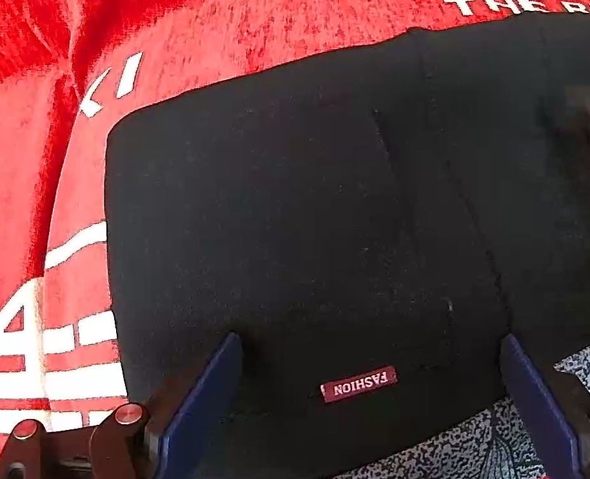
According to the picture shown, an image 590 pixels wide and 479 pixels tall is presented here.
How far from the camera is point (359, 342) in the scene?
115 millimetres

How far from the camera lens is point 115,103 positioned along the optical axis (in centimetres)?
28.0

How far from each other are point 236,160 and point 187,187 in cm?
2.2

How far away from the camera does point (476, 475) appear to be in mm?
96

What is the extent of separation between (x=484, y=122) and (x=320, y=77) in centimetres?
6.8

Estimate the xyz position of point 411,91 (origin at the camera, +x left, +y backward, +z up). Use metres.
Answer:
(-0.043, -0.140, 0.057)

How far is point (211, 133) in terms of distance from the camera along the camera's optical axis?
0.511ft

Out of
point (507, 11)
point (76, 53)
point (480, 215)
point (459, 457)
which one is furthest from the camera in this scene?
point (76, 53)

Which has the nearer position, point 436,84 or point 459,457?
point 459,457

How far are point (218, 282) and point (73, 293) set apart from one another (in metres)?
0.153

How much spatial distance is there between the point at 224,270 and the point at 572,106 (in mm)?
138

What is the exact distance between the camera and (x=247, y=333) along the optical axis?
123 mm

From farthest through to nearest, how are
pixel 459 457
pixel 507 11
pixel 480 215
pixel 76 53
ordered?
pixel 76 53 > pixel 507 11 > pixel 480 215 > pixel 459 457

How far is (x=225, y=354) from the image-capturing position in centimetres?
10.5

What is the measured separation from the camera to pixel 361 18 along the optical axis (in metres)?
0.258

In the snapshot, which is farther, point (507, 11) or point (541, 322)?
point (507, 11)

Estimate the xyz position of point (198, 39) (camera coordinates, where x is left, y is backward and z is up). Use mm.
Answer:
(83, -281, 154)

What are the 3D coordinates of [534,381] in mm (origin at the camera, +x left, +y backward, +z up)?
(-55, -77, -35)

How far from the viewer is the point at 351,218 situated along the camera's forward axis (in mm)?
130

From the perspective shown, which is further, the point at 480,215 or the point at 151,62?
the point at 151,62

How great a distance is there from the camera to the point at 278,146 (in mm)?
146

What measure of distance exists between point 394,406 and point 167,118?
147 millimetres

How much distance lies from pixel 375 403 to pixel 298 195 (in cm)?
7.3
